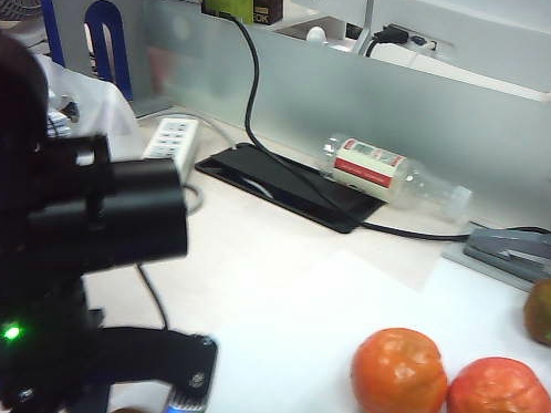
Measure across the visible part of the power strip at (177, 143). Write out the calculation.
True size ≈ 6.7 cm
Endpoints: (155, 132), (195, 152)
Size in the image = sqrt((195 - 155)^2 + (152 - 132)^2) = 45 px
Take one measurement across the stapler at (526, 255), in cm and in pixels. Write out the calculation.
True size ≈ 5.3 cm
Endpoints: (524, 279), (529, 232)
Size in the image = sqrt((529 - 524)^2 + (279 - 232)^2) = 47 px
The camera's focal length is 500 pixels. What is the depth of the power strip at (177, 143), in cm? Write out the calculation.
Distance from the camera = focal length * true size / size in the image = 500 * 6.7 / 45 = 74.4 cm
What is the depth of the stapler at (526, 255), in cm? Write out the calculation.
Distance from the camera = focal length * true size / size in the image = 500 * 5.3 / 47 = 56.4 cm
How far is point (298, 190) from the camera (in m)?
0.669
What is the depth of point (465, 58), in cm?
71.5
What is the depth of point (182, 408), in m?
0.282
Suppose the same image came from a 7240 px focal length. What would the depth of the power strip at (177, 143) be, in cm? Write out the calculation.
Distance from the camera = focal length * true size / size in the image = 7240 * 6.7 / 45 = 1078.0 cm
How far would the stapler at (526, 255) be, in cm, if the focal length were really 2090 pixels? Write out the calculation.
Distance from the camera = focal length * true size / size in the image = 2090 * 5.3 / 47 = 235.7 cm
